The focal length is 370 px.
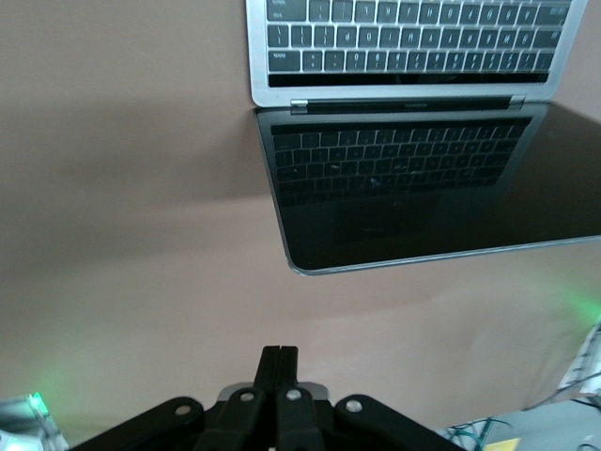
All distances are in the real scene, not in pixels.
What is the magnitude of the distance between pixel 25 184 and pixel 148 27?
0.560ft

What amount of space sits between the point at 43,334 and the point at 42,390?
0.308 ft

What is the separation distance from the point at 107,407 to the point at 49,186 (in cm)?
31.0

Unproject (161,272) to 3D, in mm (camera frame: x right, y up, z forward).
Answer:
(-148, -45, 380)

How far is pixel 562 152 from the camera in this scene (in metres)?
0.262

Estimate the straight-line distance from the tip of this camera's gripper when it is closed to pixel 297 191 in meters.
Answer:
0.095

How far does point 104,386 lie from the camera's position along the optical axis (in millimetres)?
447

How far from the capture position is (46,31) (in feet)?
0.853

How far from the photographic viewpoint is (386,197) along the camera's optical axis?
205 millimetres

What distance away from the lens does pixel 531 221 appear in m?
0.190

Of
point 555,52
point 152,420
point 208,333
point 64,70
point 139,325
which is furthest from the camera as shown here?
point 208,333

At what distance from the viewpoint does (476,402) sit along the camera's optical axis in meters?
0.646

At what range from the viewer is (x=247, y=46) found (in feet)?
0.954

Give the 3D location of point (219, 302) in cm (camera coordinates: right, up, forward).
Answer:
(-9.6, -8.3, 41.5)

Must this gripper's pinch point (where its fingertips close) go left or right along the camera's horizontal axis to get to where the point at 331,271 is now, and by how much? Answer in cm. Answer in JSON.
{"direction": "right", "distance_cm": 2.3}

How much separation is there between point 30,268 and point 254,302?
226mm

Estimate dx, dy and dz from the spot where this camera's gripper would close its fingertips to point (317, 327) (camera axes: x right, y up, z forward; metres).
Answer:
(0.029, -0.063, 0.303)

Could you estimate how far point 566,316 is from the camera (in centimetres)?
56.9

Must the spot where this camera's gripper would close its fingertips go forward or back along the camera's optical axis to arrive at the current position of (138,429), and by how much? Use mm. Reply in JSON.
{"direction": "back", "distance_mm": 65}

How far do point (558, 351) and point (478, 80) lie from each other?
1.714 ft

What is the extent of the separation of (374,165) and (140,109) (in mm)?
199

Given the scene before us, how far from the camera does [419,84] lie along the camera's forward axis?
1.080 feet

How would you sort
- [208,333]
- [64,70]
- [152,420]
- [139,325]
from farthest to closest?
[208,333] > [139,325] > [64,70] > [152,420]

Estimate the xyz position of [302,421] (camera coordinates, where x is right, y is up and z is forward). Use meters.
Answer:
(0.000, -0.052, 0.099)

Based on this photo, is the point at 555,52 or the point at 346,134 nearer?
the point at 346,134

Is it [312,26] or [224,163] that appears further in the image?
[224,163]

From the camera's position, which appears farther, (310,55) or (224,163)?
(224,163)
